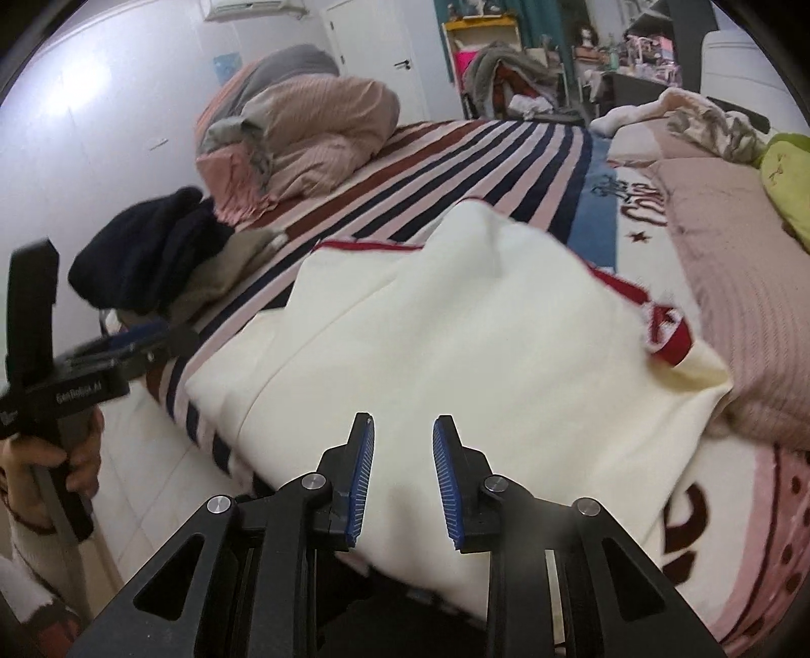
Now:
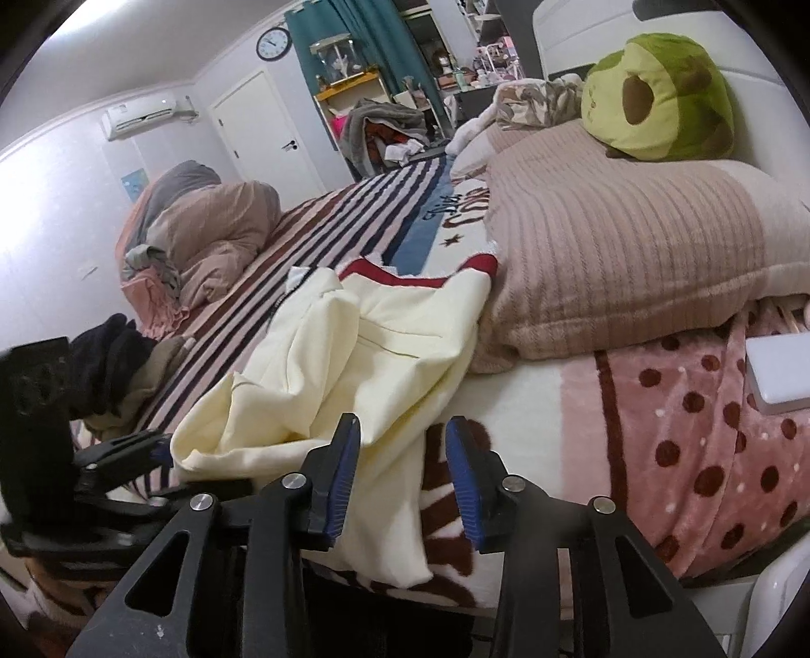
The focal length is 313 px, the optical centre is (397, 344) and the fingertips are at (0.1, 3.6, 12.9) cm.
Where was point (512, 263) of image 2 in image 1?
[767, 340]
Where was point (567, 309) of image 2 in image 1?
[787, 404]
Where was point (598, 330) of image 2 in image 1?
[789, 430]
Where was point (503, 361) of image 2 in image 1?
[724, 426]
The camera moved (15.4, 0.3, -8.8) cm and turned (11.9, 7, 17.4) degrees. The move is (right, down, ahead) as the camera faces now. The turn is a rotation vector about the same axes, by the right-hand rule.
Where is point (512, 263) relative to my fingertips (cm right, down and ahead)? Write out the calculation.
Same point in image 1: (767, 340)
Lens distortion: too large to triangulate
Depth ≈ 22.5 cm
Right of the camera ≈ 8.8 cm
Down from the camera ≈ -6.3 cm
From the fingertips = (right, down, depth) - fingertips = (8.8, -6.3, 22.5) - (0.1, 3.6, 12.9) = (8.7, -9.9, 9.6) cm
Between the fingers? no
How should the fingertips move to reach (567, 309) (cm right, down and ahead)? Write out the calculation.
Same point in image 1: (787, 404)
Lens distortion: too large to triangulate
Depth ≈ 19.7 cm
Right of the camera ≈ 12.0 cm
Down from the camera ≈ -2.5 cm
From the fingertips = (right, down, depth) - fingertips = (12.0, -2.5, 19.7) - (0.1, 3.6, 12.9) = (11.9, -6.1, 6.8) cm
Between the fingers? no
